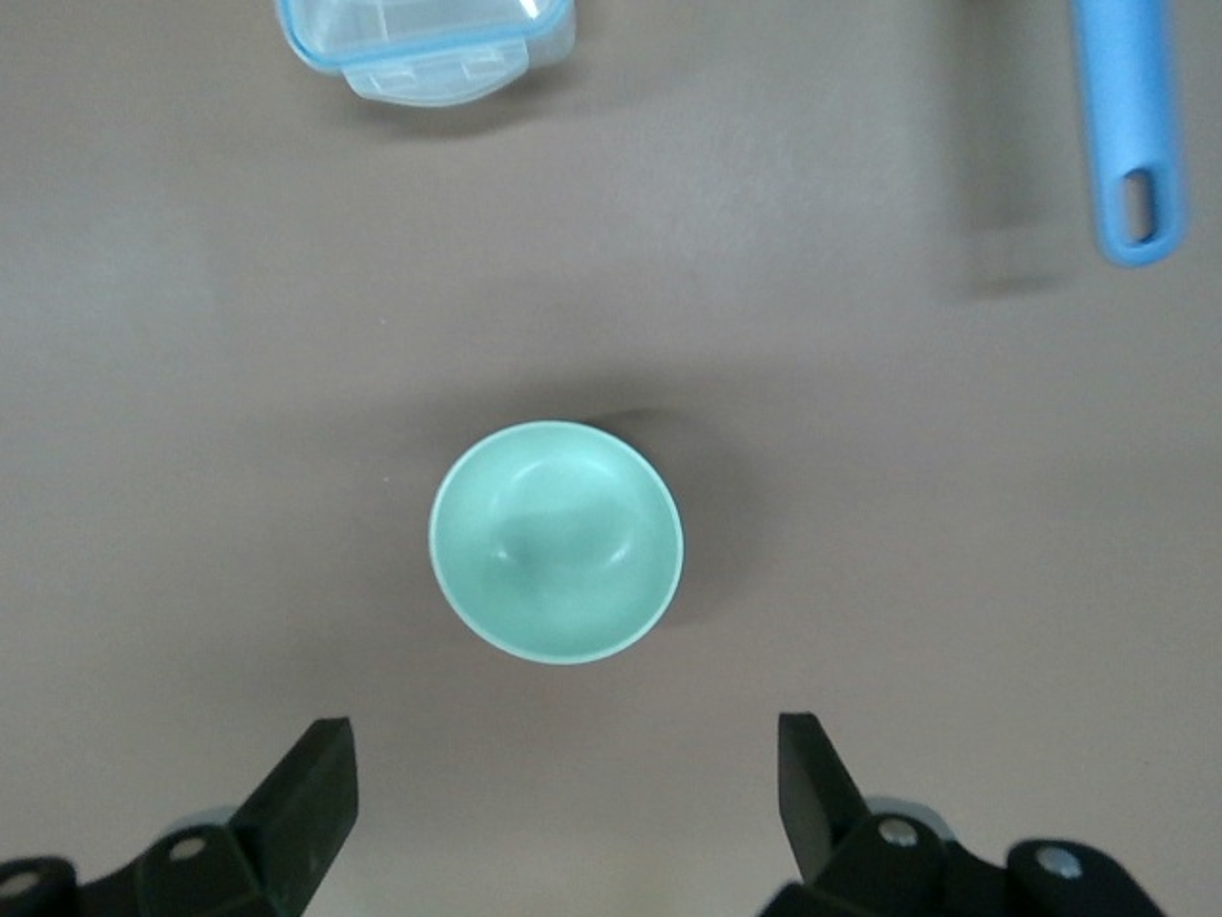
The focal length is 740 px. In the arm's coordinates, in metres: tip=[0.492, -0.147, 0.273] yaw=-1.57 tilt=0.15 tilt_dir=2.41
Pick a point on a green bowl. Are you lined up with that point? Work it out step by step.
Green bowl: pixel (554, 526)
Going straight down, the gripper lands at: (638, 469)
Error right in the picture ≈ -0.052 m
Error up in the picture ≈ -0.043 m
Picture right, in the arm's axes = (cos(yaw), sin(yaw)) = (cos(-1.57), sin(-1.57)) = (0.001, -1.000)
Picture up, in the arm's axes = (-sin(yaw), cos(yaw)) = (1.000, 0.001)
Move = error right × picture right + error up × picture up = -0.052 × (0.001, -1.000) + (-0.043) × (1.000, 0.001) = (-0.043, 0.052) m
Target = tip + move = (0.492, -0.147) + (-0.043, 0.052) = (0.449, -0.095) m
Length of the move = √((-0.043)² + 0.052²) = 0.067 m
Lined up (within 0.02 m)? 0.067 ≥ 0.02, so no
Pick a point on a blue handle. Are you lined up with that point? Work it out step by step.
Blue handle: pixel (1127, 58)
Going straight down, the gripper lands at: (638, 469)
Error right in the picture ≈ 0.192 m
Error up in the picture ≈ 0.180 m
Picture right, in the arm's axes = (cos(yaw), sin(yaw)) = (cos(-1.57), sin(-1.57)) = (0.001, -1.000)
Picture up, in the arm's axes = (-sin(yaw), cos(yaw)) = (1.000, 0.001)
Move = error right × picture right + error up × picture up = 0.192 × (0.001, -1.000) + 0.180 × (1.000, 0.001) = (0.180, -0.192) m
Target = tip + move = (0.492, -0.147) + (0.180, -0.192) = (0.672, -0.339) m
Length of the move = √(0.180² + (-0.192)²) = 0.263 m
Lined up (within 0.02 m)? 0.263 ≥ 0.02, so no
